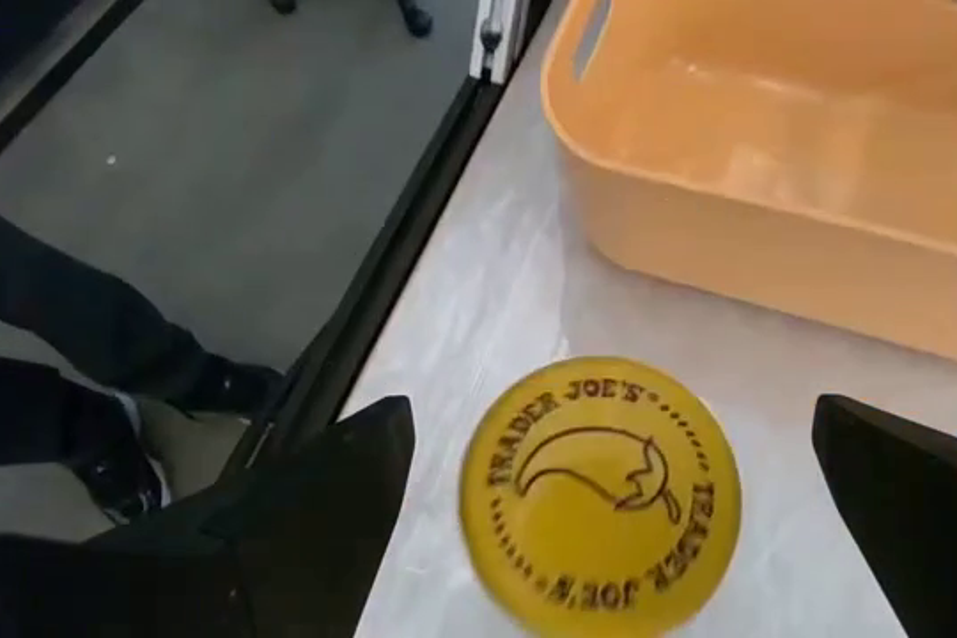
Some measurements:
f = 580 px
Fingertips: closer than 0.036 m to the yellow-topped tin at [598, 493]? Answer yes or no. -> yes
